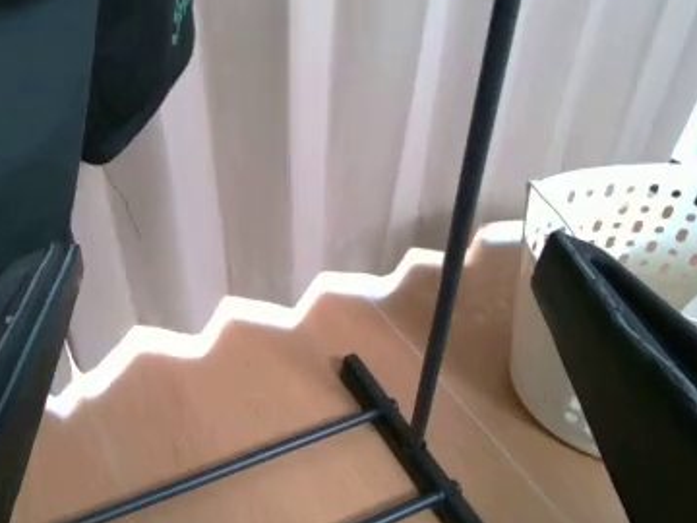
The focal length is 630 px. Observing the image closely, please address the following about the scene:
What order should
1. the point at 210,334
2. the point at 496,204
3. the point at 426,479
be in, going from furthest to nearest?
the point at 496,204 > the point at 210,334 > the point at 426,479

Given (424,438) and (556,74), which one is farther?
(556,74)

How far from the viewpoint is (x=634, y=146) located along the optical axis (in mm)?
1501

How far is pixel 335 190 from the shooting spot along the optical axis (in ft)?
3.88

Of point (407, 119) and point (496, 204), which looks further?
point (496, 204)

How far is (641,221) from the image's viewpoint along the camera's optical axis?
3.729 ft

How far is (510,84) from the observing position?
1187 mm

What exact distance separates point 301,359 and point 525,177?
23.79 inches

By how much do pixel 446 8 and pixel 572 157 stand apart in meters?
0.52

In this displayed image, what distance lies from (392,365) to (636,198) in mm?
484

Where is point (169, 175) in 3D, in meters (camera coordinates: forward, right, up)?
(0.906, -0.262, 0.127)

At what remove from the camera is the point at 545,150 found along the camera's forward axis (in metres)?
1.35

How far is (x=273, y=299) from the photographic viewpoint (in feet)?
3.93

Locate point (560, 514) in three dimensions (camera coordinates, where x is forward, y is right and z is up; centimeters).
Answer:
(93.7, 29.7, -36.0)

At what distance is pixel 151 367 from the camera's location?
1.10 m

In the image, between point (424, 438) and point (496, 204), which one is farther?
point (496, 204)

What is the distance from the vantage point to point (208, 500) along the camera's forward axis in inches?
35.36

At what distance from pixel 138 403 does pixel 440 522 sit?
514mm

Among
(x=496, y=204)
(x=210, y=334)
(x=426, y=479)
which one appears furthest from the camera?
(x=496, y=204)

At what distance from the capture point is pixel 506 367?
1163 mm

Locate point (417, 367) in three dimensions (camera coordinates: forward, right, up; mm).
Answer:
(1148, 117, -187)

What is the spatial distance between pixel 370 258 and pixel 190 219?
1.353 feet

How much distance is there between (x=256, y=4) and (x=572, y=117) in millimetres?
726
